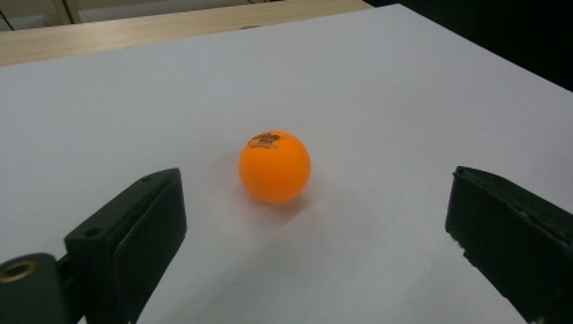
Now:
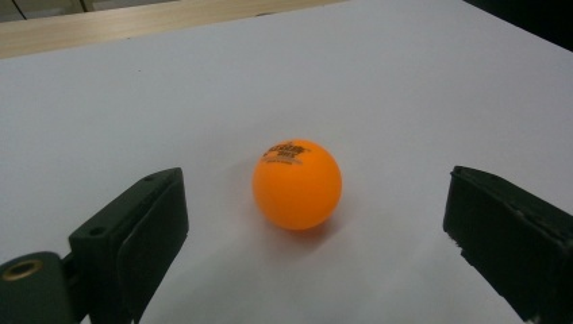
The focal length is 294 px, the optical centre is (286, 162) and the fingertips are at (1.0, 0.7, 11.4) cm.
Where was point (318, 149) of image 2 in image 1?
[291, 137]
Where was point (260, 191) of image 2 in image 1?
[244, 170]
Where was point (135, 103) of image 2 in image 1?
[134, 104]
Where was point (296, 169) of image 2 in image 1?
[273, 152]
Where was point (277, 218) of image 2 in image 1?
[258, 192]
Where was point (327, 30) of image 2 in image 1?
[307, 42]
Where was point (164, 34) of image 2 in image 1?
[158, 44]
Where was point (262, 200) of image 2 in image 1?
[246, 178]
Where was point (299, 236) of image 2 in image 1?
[277, 210]
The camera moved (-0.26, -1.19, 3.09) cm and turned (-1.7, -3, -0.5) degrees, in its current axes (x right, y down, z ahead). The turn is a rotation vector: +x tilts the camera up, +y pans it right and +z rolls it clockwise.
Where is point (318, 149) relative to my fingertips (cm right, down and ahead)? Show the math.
Match in image 1: (291, 137)
Lens distortion: small
With the camera's turn undone = (291, 137) rotated by (1.7, 3, 0.5) degrees = (307, 128)
Parallax in y = 128 - 149 = -21 px
Pixels from centre = 128 - 162 = -34 px
Depth = (focal length * move down - pixels from centre * move ahead) / parallax = (294 * (-1.19) - (-34) * 3.09) / (-21) = (-349.86 - (-105.06)) / (-21) = -244.8 / (-21) = 11.7 cm
Right of the camera = (x - centre x) * depth / focal length = (318 - 286) * 11.7 / 294 = 1.3 cm
Down from the camera = (y - centre y) * depth / focal length = (149 - 162) * 11.7 / 294 = -0.5 cm
From the fingertips = (right, down, depth) - fingertips = (1.3, -0.5, 11.7) - (1.0, 0.7, 11.4) = (0.3, -1.2, 0.3) cm
Between the fingers? maybe
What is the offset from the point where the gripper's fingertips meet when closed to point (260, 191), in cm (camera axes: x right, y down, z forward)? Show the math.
Match in image 1: (244, 170)
Lens distortion: small
With the camera's turn undone = (244, 170) rotated by (1.7, 3, 0.5) degrees = (260, 161)
Parallax in y = 161 - 191 = -30 px
Pixels from centre = 161 - 162 = -1 px
Depth = (focal length * move down - pixels from centre * move ahead) / parallax = (294 * (-1.19) - (-1) * 3.09) / (-30) = (-349.86 - (-3.09)) / (-30) = -346.77 / (-30) = 11.6 cm
Right of the camera = (x - centre x) * depth / focal length = (260 - 286) * 11.6 / 294 = -1.0 cm
Down from the camera = (y - centre y) * depth / focal length = (191 - 162) * 11.6 / 294 = 1.1 cm
From the fingertips = (right, down, depth) - fingertips = (-1.0, 1.1, 11.6) - (1.0, 0.7, 11.4) = (-2.0, 0.4, 0.2) cm
Between the fingers? maybe
